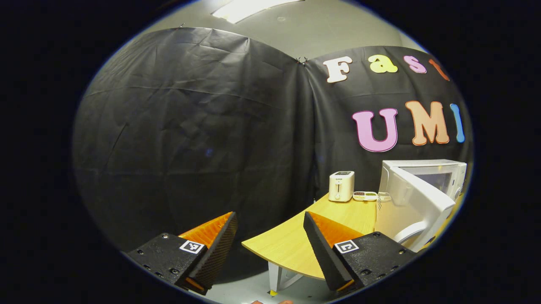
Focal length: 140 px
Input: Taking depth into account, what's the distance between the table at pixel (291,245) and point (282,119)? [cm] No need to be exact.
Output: 65
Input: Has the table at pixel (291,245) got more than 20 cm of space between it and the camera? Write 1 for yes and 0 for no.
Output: 1
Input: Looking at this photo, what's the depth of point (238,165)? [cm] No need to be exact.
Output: 52
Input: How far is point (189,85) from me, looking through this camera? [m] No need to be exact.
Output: 0.39
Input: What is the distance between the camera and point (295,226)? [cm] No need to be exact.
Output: 40
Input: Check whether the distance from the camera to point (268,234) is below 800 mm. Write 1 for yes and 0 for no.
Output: 1
